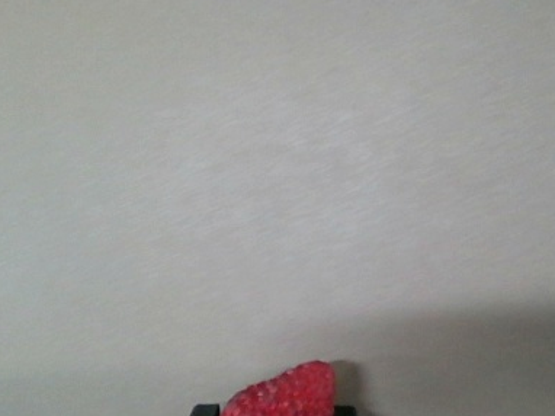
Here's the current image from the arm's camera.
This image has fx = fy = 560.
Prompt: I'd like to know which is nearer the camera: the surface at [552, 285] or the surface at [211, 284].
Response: the surface at [552, 285]

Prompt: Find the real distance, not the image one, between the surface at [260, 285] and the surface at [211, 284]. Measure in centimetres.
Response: 1.5 cm

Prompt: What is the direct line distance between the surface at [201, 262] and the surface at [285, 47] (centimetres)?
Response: 6.7 cm

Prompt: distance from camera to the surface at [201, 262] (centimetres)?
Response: 16.7 cm

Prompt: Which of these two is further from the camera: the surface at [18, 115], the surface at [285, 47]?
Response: the surface at [18, 115]

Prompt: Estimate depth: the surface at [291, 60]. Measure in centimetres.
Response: 16.4 cm

